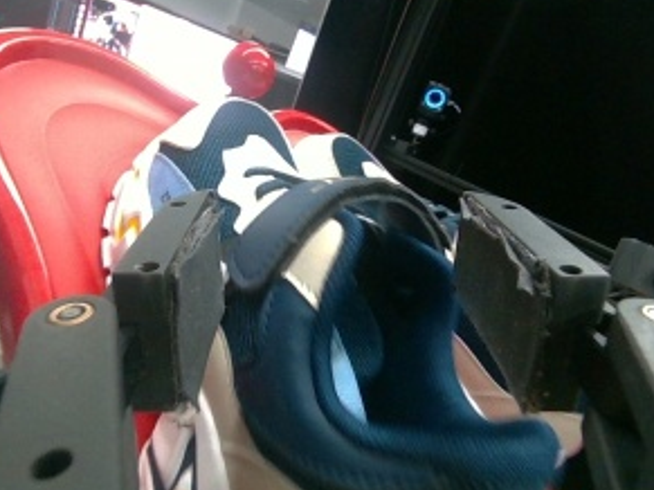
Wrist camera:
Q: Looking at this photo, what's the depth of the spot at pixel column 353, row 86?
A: roughly 150.6 centimetres
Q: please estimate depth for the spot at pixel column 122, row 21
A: roughly 153.7 centimetres
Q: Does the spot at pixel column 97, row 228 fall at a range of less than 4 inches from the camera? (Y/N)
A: N
